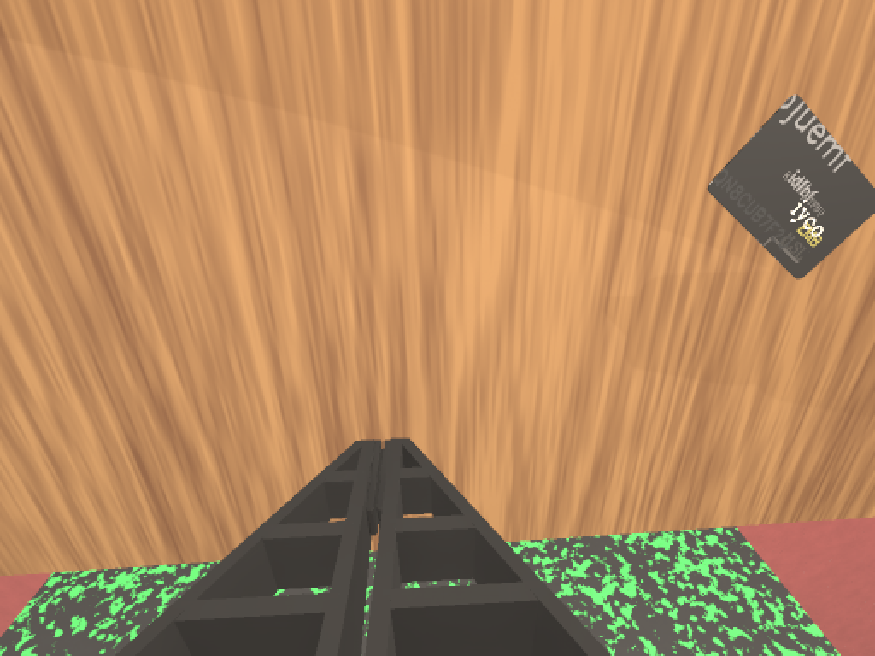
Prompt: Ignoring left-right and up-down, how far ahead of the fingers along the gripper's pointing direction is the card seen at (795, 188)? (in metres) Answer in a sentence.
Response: Along where the gripper points, the separation between its tips and the card seen at (795, 188) is 0.142 m.

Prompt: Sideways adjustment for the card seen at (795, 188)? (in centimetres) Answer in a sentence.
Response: To line the gripper up with the card seen at (795, 188), it needs to move 20.4 cm right.

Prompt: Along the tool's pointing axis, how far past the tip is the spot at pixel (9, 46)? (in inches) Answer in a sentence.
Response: The approach depth from the fingertips to the spot at pixel (9, 46) is about 5.5 in.

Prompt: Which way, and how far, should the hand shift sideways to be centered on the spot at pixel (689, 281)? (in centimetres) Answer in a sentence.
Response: Measured sideways from the fingers, the position of the spot at pixel (689, 281) is 16.1 cm right.

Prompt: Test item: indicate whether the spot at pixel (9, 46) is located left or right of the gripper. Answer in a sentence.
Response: To center on the spot at pixel (9, 46), the arm must translate left.

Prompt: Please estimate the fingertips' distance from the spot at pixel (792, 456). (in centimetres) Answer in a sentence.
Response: The gap between the jaw tips and the spot at pixel (792, 456) is about 33.4 cm.

